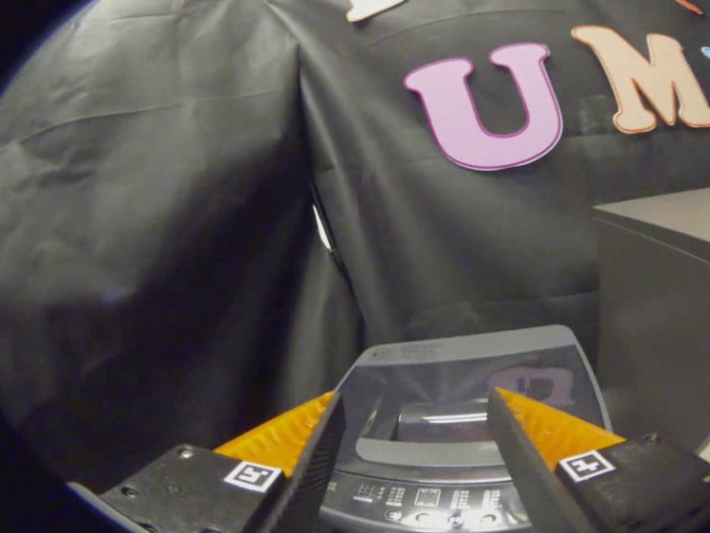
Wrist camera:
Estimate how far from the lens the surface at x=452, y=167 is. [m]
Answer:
0.29 metres
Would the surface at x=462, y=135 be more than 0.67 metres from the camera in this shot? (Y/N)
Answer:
N
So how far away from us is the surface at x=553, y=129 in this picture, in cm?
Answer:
23 centimetres
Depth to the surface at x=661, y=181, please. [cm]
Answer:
19 centimetres
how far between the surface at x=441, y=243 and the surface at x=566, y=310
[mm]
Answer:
167 millimetres
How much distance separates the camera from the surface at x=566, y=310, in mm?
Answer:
281 millimetres
